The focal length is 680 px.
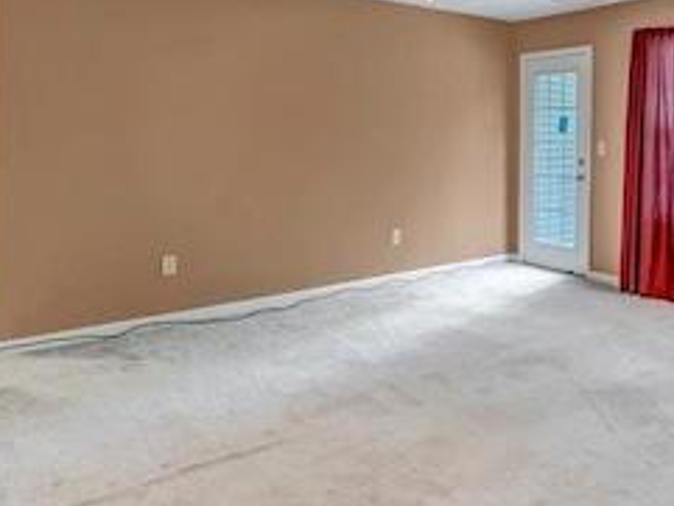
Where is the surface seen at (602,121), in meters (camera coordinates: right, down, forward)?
(2.15, -1.05, 5.16)

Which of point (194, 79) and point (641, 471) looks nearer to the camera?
point (641, 471)

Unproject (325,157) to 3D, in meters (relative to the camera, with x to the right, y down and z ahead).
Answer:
(-0.03, -0.74, 5.38)

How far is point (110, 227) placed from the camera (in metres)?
4.84

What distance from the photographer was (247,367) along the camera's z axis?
4.07 m

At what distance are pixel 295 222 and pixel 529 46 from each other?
102 inches

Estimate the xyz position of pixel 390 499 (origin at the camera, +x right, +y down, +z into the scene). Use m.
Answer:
(0.22, 0.82, 2.54)

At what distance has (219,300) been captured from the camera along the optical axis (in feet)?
17.1

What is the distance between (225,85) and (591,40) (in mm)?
2830

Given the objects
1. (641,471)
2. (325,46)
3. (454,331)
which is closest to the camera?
(641,471)

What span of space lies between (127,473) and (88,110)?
97.3 inches

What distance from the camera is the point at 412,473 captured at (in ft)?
8.80

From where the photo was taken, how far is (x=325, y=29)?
5.22 meters

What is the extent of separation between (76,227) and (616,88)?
3801 mm

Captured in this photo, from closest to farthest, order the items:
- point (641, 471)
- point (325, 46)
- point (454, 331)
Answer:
point (641, 471), point (454, 331), point (325, 46)

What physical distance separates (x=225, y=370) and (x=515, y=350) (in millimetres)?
1538

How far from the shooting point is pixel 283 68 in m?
5.14

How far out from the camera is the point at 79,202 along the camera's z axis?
187 inches

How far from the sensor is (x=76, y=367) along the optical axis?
14.1 ft

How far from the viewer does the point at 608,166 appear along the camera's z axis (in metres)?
5.19

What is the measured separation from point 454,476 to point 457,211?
3.63 meters

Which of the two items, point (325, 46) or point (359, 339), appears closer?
point (359, 339)

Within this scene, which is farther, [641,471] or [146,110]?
[146,110]
